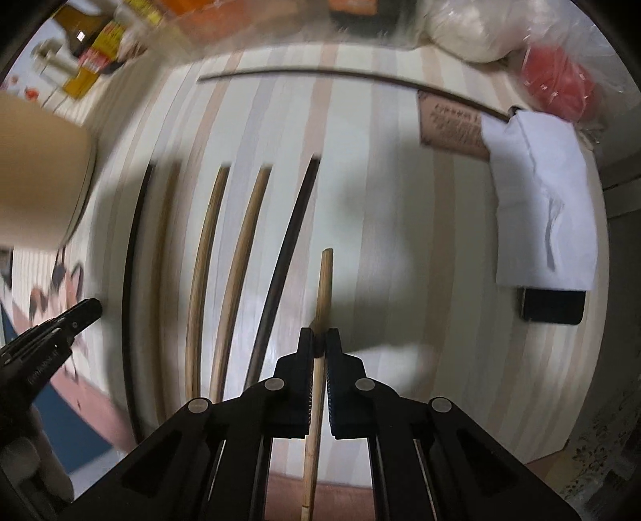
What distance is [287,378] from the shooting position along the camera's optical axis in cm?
8.4

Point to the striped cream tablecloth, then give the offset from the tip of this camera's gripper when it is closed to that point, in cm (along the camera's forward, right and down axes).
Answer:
(381, 225), offset (0.1, 3.3, -6.2)

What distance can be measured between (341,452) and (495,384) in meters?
0.111

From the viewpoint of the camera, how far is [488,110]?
121 mm

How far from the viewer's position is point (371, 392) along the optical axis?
0.073 metres

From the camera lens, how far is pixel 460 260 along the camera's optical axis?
0.410 ft

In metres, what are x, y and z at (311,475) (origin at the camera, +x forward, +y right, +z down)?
(0.126, -0.005, 0.136)

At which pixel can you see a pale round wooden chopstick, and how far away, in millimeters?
[323, 281], 130 millimeters

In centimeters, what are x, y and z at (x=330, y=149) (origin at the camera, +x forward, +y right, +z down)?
(13.4, 0.7, -7.3)

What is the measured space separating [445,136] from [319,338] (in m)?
0.145

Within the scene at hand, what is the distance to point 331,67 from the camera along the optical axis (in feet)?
0.442

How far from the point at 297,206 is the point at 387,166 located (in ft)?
0.187

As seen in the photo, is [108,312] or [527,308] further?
[108,312]

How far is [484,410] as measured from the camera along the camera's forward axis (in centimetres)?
12.0

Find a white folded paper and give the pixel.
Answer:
[541,192]

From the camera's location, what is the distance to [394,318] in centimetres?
12.9

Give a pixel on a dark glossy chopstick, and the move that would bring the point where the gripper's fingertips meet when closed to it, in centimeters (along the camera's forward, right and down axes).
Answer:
(293, 225), offset (0.7, -1.5, -6.3)

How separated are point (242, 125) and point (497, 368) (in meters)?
0.233

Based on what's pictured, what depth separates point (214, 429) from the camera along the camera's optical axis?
0.191 feet
